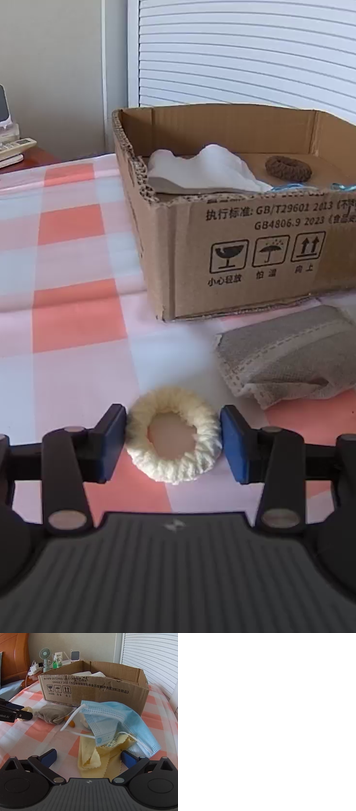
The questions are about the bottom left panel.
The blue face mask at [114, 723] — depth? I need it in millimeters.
about 137 millimeters

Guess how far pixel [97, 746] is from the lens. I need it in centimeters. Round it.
about 13 centimeters

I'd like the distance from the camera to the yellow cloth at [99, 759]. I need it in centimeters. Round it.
about 13 centimeters

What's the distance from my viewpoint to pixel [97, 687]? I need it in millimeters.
about 184 millimeters

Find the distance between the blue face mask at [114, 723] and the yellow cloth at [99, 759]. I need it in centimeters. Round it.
about 5 centimeters

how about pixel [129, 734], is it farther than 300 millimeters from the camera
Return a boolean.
false

